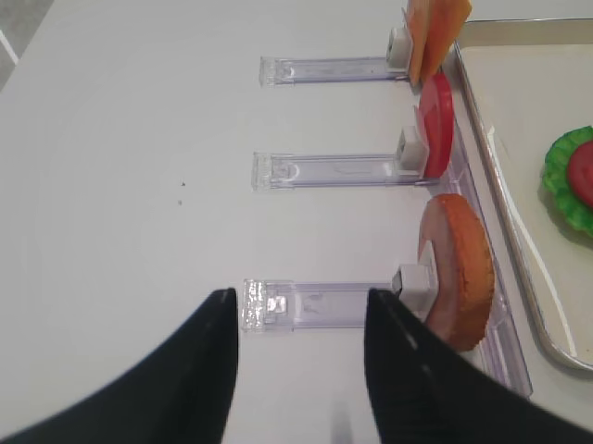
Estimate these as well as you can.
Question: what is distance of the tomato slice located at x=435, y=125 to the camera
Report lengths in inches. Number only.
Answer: 13.9

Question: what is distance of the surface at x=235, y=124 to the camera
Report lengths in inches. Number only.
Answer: 18.3

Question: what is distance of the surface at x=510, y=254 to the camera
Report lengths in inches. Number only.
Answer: 13.6

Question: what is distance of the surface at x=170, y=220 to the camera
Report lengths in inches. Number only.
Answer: 15.8

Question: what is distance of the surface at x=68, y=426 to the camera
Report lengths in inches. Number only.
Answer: 2.3

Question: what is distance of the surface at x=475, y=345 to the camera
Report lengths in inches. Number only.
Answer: 10.2

